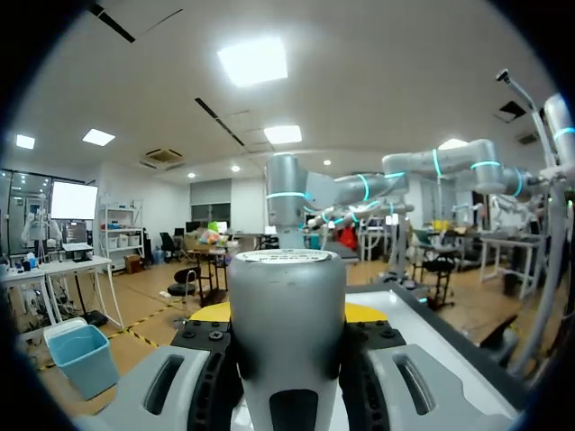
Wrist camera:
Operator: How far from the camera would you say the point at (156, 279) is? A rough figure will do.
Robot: 290 cm
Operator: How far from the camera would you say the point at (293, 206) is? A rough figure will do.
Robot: 46 cm
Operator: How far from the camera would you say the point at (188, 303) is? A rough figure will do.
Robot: 207 cm
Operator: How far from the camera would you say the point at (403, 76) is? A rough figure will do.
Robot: 144 cm
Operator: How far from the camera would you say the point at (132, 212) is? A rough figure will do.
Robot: 369 cm
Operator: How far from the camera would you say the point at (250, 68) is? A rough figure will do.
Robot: 145 cm
